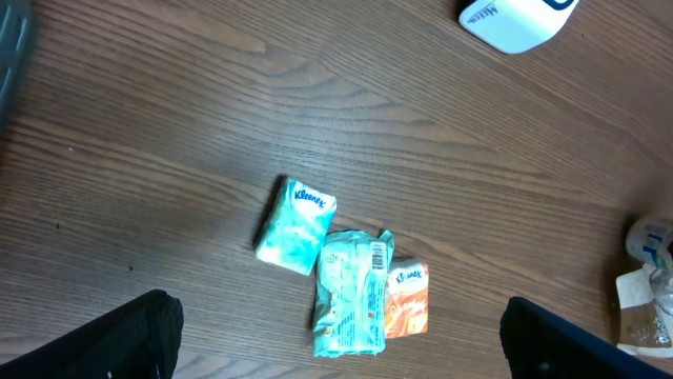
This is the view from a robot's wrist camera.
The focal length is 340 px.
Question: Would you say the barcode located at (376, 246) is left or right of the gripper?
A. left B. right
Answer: B. right

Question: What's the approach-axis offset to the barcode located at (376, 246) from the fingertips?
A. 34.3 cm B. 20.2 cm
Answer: B. 20.2 cm

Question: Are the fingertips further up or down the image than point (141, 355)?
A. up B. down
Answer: A. up

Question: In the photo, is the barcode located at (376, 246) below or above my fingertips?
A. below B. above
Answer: B. above

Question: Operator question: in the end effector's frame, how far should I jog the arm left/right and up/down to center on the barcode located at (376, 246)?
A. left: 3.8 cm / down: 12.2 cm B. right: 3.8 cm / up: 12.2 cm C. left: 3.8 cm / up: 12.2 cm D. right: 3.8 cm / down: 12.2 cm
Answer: D. right: 3.8 cm / down: 12.2 cm

